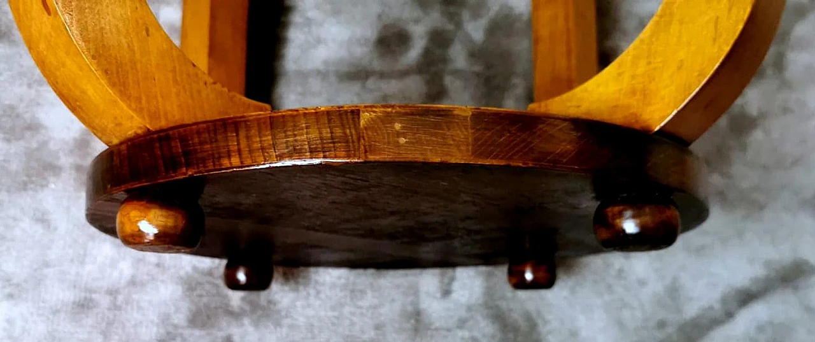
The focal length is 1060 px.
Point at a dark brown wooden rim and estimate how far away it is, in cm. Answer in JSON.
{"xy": [395, 144], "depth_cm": 61.9}
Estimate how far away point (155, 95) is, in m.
0.695
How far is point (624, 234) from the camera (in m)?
0.685
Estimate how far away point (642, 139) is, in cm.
67.2
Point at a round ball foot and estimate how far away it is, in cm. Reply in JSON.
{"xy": [160, 224], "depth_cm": 67.9}
